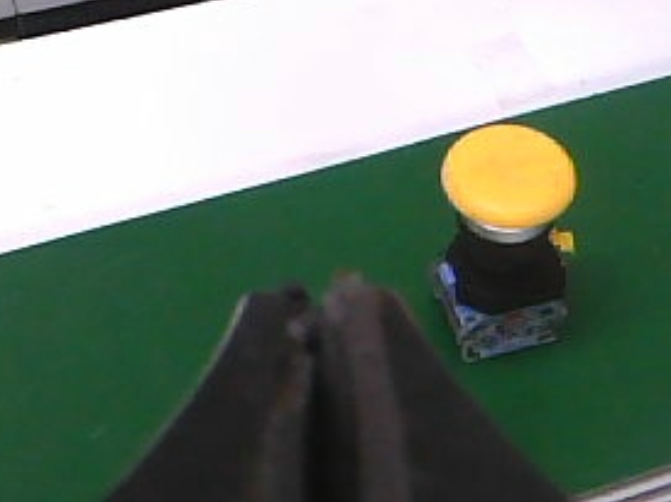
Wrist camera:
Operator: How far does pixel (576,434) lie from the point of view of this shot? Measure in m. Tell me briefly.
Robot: The distance between the lens and pixel (576,434) is 0.371 m.
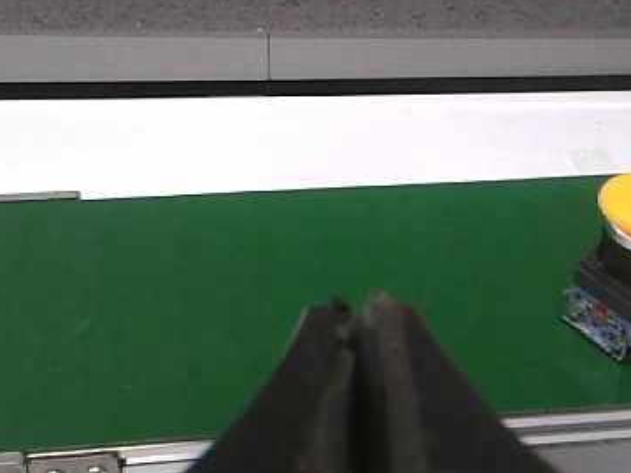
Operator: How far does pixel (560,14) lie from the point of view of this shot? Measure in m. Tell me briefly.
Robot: The distance between the lens and pixel (560,14) is 0.592 m.
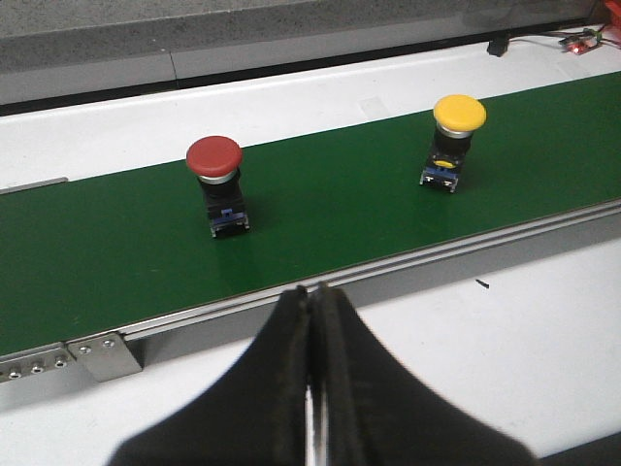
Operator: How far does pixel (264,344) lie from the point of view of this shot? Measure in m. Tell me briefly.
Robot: The distance between the lens and pixel (264,344) is 0.090 m.
